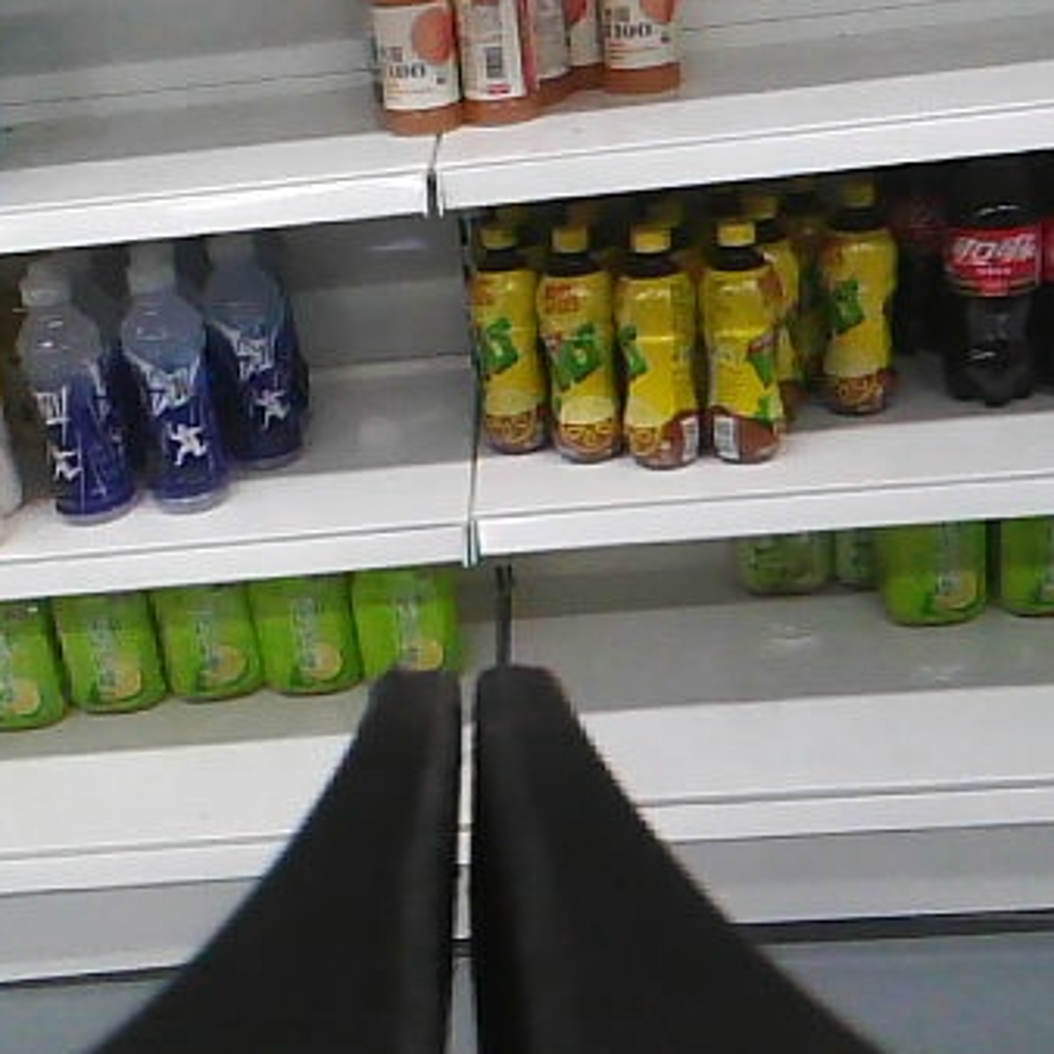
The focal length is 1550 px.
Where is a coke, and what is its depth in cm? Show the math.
Pixel: (993, 204)
Edge pixels: (946, 282), (1036, 282)
Size in the image = 1036 − 946 = 90 px
True size ≈ 7.2 cm
Distance from the camera = focal length × true size ÷ size in the image = 1550 × 7.2 ÷ 90 = 124.0 cm
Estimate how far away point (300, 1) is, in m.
1.455
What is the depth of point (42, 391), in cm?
130.4
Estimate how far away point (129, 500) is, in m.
1.360
